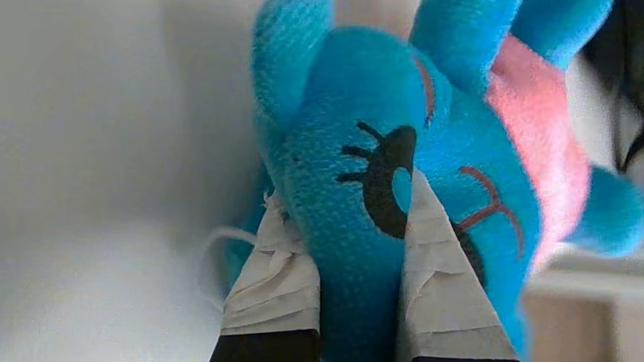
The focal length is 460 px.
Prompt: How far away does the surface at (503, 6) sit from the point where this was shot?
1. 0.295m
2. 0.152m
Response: 2. 0.152m

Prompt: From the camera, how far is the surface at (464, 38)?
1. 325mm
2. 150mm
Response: 2. 150mm

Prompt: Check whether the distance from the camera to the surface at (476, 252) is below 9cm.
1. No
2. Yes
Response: 1. No

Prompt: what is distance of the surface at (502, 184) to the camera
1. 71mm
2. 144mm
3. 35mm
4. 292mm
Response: 2. 144mm

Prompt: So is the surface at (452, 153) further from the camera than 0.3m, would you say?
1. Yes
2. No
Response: 2. No

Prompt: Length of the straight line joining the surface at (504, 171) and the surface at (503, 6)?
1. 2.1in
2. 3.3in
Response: 1. 2.1in

